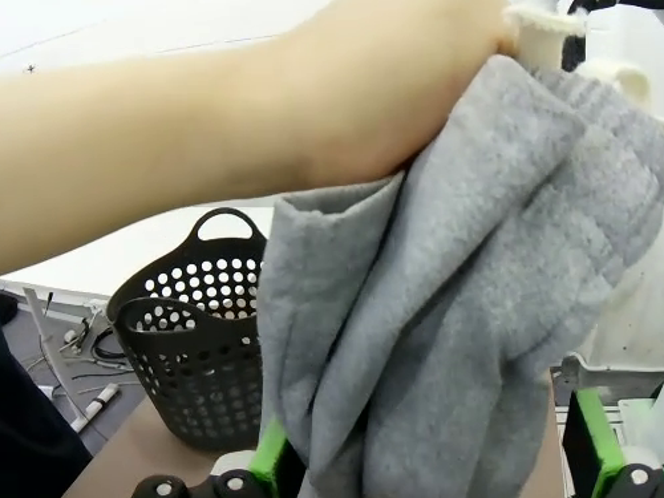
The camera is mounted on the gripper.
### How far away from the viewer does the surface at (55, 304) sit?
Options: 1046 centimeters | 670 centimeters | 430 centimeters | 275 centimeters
275 centimeters

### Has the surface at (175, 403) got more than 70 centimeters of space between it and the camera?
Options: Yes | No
No

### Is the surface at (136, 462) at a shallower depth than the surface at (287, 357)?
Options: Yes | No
No

